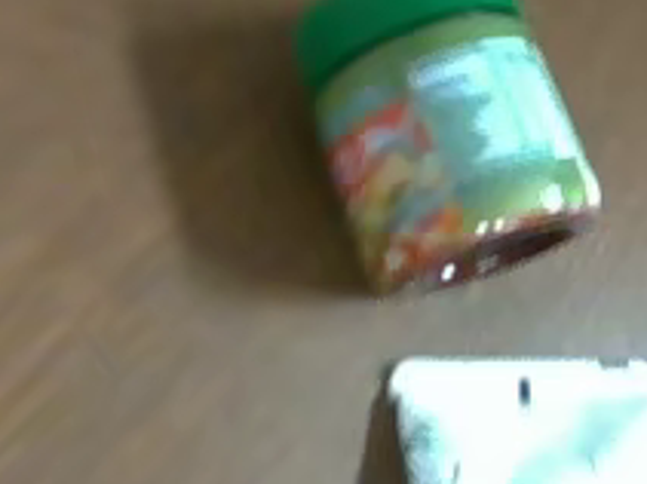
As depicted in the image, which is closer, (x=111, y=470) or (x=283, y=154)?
(x=111, y=470)

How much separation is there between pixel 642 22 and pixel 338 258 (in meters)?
0.17

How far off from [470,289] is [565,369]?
0.04 meters

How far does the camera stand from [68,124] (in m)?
0.29

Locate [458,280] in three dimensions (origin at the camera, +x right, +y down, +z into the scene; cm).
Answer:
(4.2, 1.1, 32.0)

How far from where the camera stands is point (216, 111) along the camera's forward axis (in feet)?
1.03

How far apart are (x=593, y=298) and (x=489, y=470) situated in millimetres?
88

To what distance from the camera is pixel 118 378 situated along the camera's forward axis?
0.27 metres

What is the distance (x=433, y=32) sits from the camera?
0.887ft

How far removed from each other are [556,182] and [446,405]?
0.235 ft

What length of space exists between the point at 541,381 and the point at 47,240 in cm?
14.5

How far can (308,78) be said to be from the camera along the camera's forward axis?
300 millimetres

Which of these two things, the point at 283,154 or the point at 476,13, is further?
the point at 283,154

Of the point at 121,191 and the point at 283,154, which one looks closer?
the point at 121,191

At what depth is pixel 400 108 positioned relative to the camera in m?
0.27

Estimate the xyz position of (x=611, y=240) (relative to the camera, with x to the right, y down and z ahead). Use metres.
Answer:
(0.099, -0.001, 0.349)

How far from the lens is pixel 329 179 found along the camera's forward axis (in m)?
0.32

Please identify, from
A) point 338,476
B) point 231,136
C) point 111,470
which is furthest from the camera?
point 231,136

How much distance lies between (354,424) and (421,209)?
69 millimetres

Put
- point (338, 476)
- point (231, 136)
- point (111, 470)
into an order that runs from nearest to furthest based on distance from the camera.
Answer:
point (111, 470) → point (338, 476) → point (231, 136)

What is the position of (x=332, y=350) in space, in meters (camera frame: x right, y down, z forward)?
(0.002, 0.031, 0.299)

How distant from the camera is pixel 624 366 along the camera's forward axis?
11.47 inches

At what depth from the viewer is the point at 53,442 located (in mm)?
263
